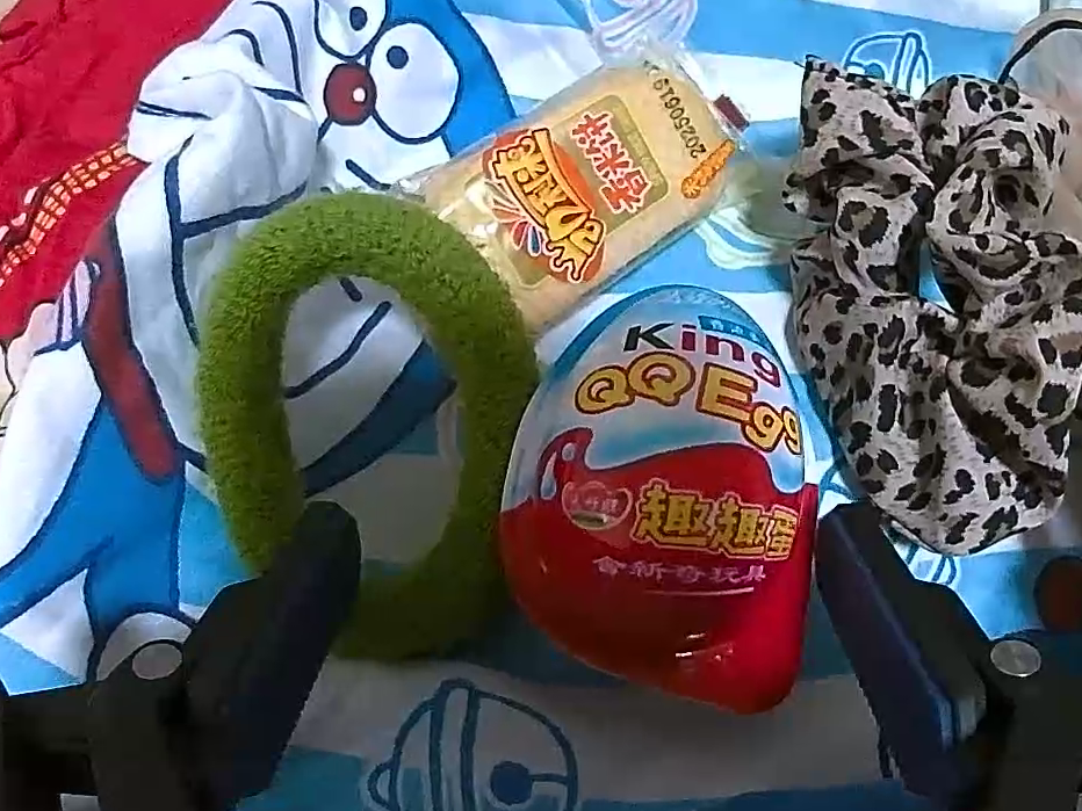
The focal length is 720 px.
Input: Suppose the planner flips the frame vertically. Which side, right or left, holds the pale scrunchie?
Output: right
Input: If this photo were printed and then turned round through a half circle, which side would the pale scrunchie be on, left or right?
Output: left
